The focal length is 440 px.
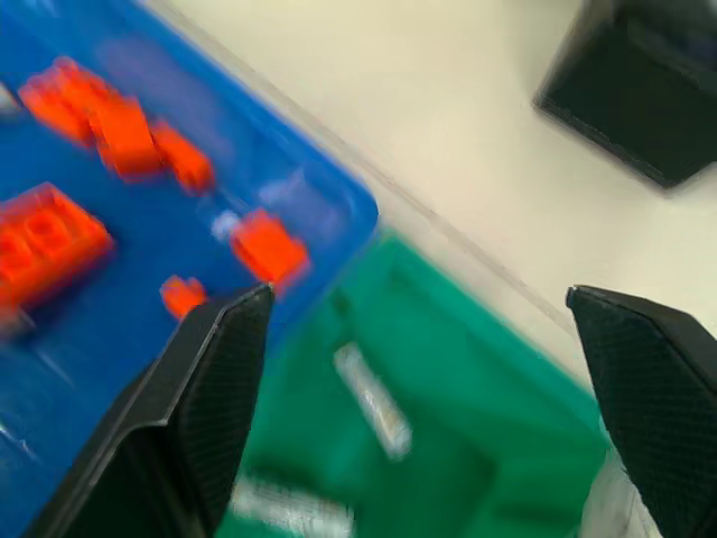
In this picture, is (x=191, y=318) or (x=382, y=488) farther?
(x=382, y=488)

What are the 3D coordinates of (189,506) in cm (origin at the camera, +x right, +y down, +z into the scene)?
(-2.4, 3.4, 6.3)

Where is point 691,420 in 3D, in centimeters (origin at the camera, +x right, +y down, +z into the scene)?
(5.0, 2.2, 6.4)

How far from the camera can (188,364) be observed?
0.064 m

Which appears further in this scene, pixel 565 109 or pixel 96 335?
pixel 565 109

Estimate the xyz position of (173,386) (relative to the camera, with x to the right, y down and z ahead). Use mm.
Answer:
(-25, 16, 61)

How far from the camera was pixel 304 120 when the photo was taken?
0.252 m

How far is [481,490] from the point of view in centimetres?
20.9

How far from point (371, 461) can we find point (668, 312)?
163mm

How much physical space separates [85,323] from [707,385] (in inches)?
8.57

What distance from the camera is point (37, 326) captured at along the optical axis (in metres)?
0.192

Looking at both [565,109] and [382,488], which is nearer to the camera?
[382,488]

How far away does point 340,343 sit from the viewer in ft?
0.707

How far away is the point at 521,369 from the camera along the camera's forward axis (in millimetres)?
202

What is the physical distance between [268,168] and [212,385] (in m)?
0.194

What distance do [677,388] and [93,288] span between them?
21.8 centimetres

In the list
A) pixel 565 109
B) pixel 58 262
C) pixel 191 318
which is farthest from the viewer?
pixel 565 109

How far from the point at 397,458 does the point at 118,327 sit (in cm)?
14.3

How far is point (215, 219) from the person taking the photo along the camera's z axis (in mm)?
232

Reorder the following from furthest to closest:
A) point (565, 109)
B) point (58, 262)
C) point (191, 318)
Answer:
point (565, 109)
point (58, 262)
point (191, 318)

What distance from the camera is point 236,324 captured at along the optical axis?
77mm

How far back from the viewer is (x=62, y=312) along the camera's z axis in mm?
196

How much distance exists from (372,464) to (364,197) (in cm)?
13.7
